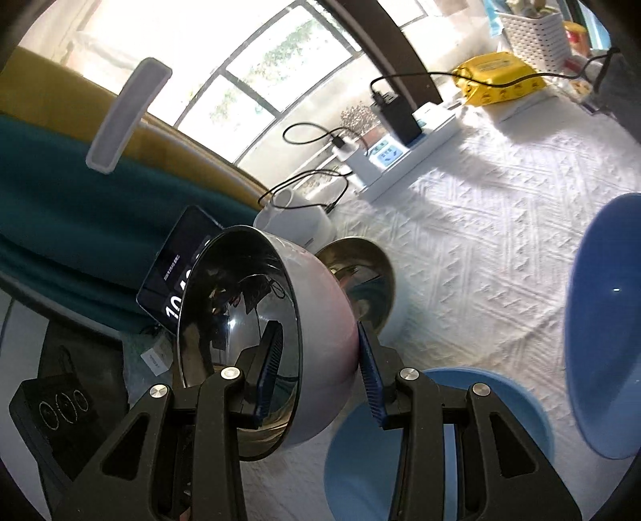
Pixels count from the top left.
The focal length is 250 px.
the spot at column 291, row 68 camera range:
136.1 cm.
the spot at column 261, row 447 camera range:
8.9 cm.
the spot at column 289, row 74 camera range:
139.0 cm.
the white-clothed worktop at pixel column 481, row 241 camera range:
21.0 cm.
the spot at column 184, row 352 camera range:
13.9 cm.
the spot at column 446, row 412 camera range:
6.3 cm.
